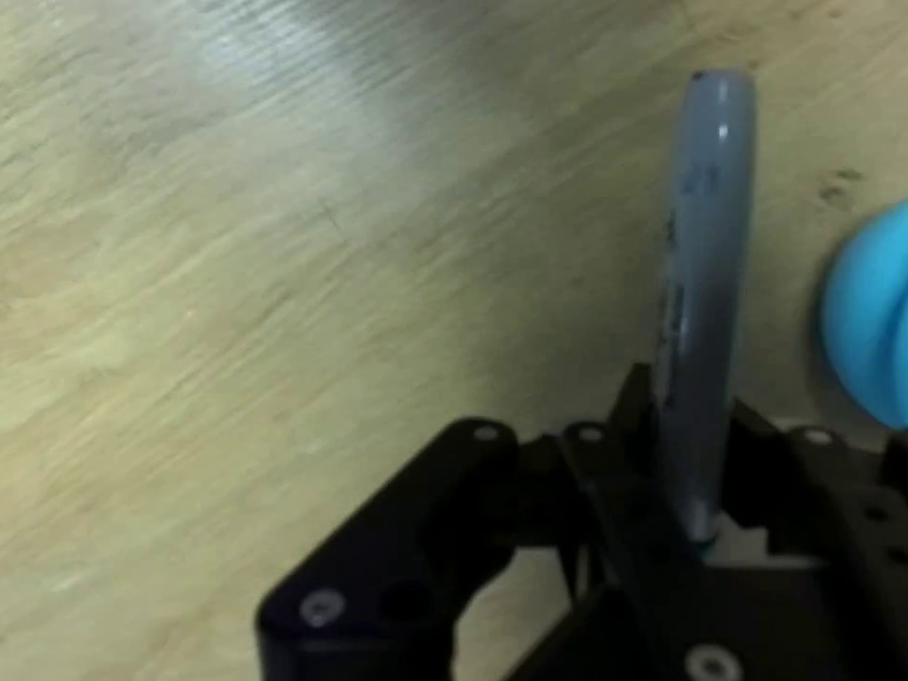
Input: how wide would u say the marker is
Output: 13 mm
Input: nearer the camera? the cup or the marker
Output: the marker
